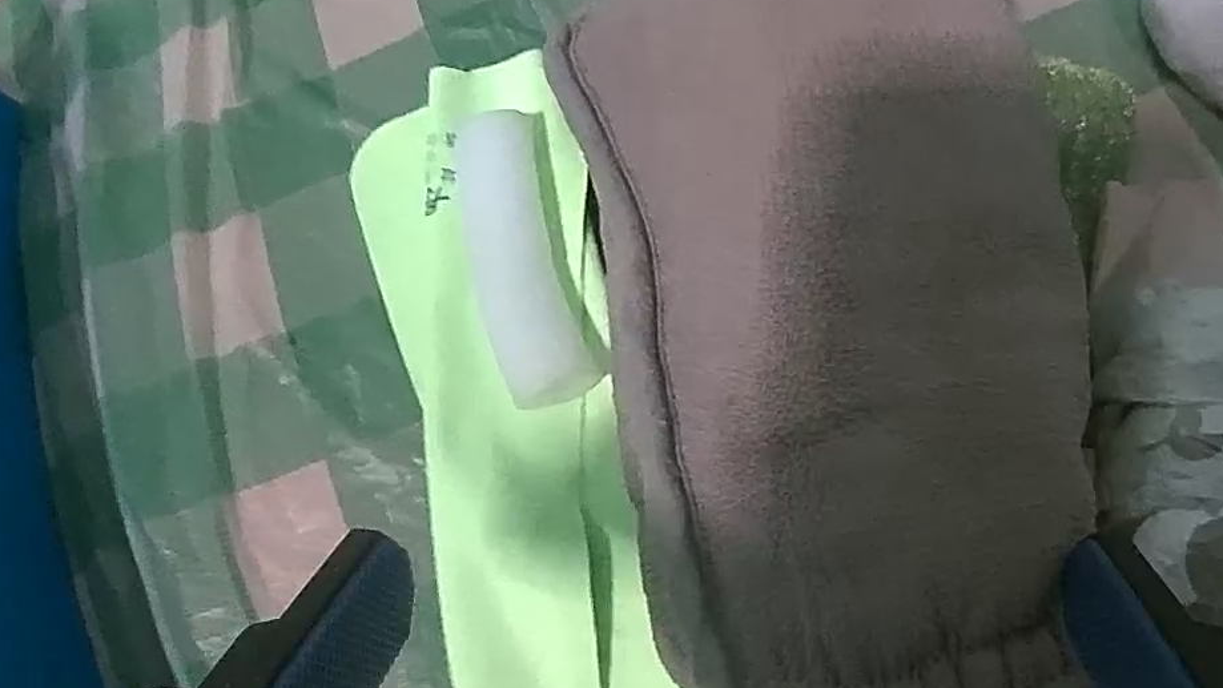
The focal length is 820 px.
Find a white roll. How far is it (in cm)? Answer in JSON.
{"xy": [518, 257], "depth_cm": 17.9}
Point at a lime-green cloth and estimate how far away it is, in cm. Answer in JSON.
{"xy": [505, 511], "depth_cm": 16.7}
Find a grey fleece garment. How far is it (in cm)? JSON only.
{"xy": [835, 337], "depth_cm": 12.1}
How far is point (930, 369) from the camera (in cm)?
11.6
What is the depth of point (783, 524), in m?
0.12
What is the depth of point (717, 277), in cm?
13.8
